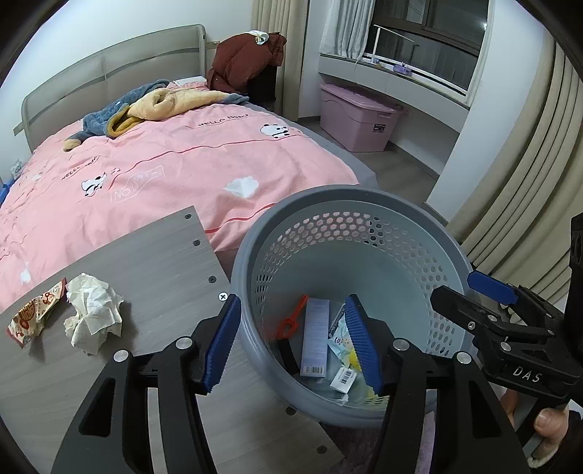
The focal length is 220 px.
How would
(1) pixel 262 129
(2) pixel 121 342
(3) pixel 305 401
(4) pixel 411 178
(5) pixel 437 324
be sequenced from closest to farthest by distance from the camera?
1. (3) pixel 305 401
2. (2) pixel 121 342
3. (5) pixel 437 324
4. (1) pixel 262 129
5. (4) pixel 411 178

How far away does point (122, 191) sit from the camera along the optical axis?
0.364 m

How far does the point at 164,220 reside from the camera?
0.243 metres

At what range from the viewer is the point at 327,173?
1.654 feet

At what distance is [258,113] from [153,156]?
51.0 cm

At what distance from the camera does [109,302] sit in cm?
14.4

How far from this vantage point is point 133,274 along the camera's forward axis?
0.636 feet

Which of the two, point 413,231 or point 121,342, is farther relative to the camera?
point 413,231

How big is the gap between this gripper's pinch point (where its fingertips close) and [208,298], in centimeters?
9.8

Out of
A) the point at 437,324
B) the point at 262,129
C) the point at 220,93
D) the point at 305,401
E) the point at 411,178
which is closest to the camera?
the point at 305,401

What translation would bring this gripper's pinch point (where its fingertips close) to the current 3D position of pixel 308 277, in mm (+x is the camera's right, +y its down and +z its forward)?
(25, 10, 222)

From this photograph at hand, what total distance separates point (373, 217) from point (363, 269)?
10.1 centimetres

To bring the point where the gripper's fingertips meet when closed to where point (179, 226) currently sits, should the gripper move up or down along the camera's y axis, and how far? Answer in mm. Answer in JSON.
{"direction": "up", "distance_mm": 61}

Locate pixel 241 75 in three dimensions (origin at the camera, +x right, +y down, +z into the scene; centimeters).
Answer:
(-32.1, -109.0, 107.0)

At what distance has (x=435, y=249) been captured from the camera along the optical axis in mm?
248

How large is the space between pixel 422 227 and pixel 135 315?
13.43 inches

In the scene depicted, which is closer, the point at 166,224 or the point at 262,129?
the point at 166,224

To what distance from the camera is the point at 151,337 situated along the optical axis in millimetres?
159

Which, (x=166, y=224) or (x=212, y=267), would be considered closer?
(x=212, y=267)

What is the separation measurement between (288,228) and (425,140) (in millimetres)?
1962

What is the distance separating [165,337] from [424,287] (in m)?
0.318

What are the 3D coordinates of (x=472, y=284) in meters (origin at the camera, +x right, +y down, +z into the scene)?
(0.178, 0.035, 0.168)

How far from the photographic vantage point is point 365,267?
0.348m

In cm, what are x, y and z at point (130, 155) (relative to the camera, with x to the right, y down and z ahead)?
(-40.8, -23.5, 42.0)

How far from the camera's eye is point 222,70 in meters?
1.064

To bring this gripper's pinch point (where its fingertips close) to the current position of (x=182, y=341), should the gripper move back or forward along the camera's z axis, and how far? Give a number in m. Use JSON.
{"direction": "back", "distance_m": 0.057}

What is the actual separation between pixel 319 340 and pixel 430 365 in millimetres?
323
